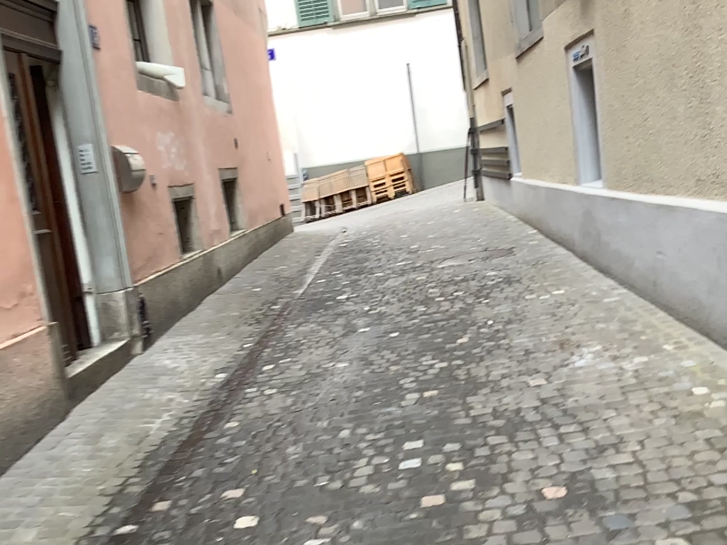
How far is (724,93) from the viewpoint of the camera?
14.1ft

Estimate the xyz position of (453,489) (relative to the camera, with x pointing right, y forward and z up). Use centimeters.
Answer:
(34, 349, -83)

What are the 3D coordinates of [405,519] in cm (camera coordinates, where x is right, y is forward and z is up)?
(15, 331, -89)

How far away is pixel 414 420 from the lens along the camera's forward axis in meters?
4.35

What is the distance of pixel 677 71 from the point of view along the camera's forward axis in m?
4.77

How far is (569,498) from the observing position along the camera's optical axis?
127 inches

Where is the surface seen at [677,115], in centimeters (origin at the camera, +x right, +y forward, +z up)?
(171, 489, 86)

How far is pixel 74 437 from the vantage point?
484 centimetres

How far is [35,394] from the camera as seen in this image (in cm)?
448

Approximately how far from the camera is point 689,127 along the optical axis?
477 centimetres

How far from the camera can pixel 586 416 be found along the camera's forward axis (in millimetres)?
3985

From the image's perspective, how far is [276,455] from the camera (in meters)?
4.23
